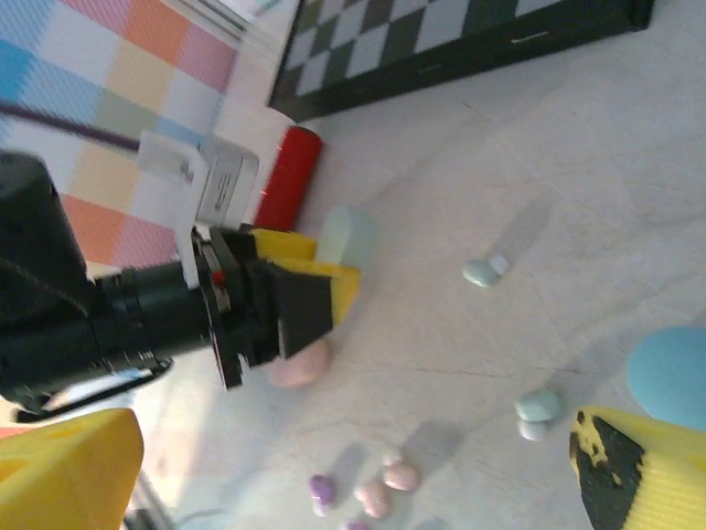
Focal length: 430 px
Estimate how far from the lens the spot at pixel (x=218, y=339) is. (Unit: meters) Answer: Roughly 0.231 meters.
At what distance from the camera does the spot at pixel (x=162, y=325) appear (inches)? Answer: Depth: 9.3 inches.
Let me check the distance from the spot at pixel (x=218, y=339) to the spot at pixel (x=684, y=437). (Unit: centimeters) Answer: Roughly 20.2 centimeters.
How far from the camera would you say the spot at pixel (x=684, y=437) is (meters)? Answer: The depth is 0.074 meters.
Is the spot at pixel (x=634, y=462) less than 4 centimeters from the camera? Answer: no
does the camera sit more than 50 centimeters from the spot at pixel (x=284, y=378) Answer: no
